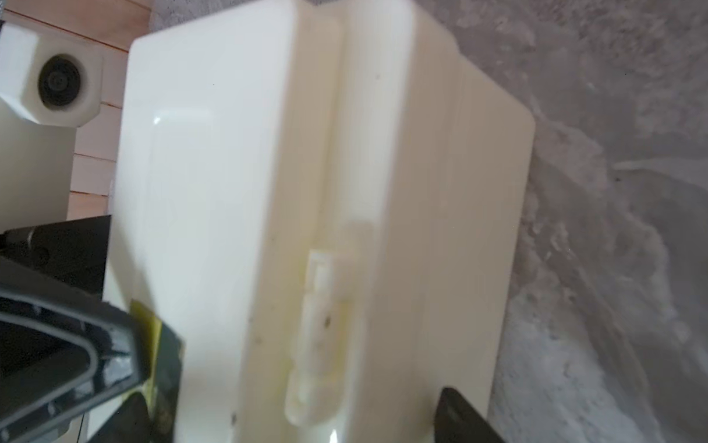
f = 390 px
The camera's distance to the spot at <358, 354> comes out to 7.6 cm.
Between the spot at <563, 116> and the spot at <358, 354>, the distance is 9.4 cm.
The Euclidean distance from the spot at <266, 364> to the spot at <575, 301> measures 9.1 cm.
